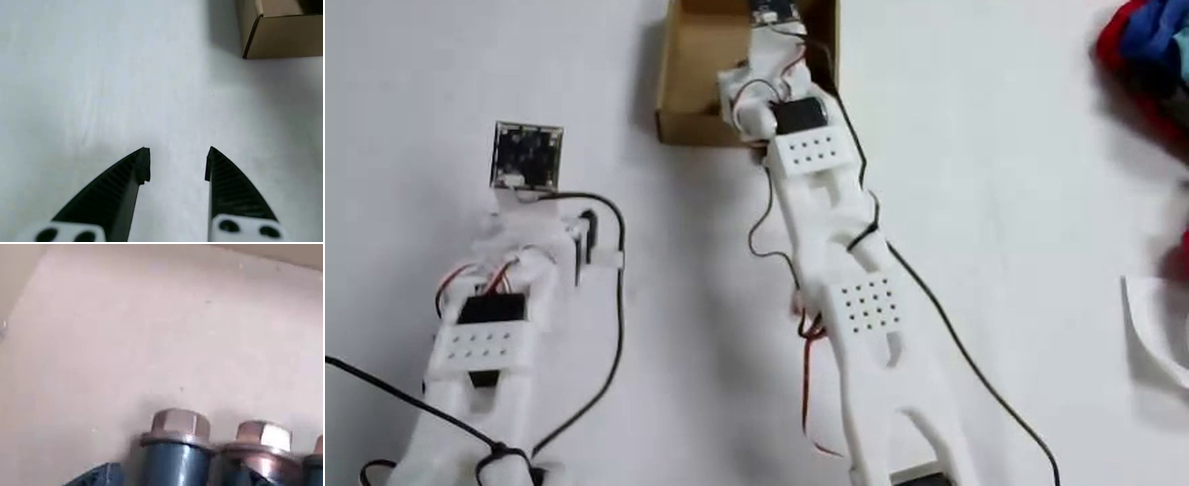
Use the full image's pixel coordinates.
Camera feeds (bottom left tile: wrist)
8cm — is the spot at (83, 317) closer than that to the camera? no
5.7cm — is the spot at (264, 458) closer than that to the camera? no
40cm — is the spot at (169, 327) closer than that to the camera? yes
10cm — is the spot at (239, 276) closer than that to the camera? no
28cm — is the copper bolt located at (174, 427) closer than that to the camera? yes
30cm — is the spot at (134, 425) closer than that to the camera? yes
